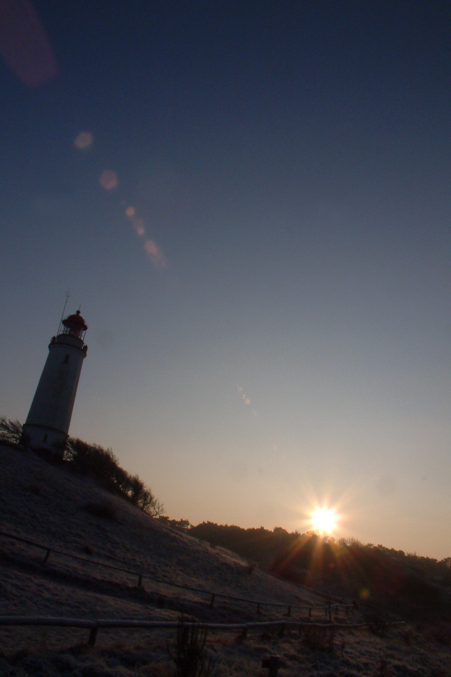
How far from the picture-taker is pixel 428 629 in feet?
101

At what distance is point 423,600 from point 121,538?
38.3 meters

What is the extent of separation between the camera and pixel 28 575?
12539 mm

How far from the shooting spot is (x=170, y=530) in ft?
101

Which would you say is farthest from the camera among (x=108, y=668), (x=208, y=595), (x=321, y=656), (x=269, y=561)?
(x=269, y=561)

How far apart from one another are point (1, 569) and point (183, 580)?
1126 centimetres

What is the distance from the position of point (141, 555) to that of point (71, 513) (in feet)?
16.4

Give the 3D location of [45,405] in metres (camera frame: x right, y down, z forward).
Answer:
(-17.06, 6.38, 37.53)

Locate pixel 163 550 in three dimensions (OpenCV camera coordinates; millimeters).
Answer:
(-3959, 13564, 25422)

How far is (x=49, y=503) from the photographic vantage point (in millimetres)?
23359

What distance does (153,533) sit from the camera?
2792 cm

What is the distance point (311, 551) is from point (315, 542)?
4.30 metres

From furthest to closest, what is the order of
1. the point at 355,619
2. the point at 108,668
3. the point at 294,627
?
the point at 355,619 > the point at 294,627 > the point at 108,668

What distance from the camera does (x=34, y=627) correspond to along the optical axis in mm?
8836

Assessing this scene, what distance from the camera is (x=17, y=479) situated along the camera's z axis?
2450 centimetres

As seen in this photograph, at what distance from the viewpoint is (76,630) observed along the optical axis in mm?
8961

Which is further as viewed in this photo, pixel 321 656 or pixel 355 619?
pixel 355 619

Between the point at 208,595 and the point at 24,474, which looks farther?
the point at 24,474

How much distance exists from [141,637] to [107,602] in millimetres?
3708

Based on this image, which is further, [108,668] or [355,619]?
[355,619]

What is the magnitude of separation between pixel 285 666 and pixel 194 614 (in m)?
5.80

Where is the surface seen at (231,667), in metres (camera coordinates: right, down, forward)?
(0.12, 6.87, 8.27)

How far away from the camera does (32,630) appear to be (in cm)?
830
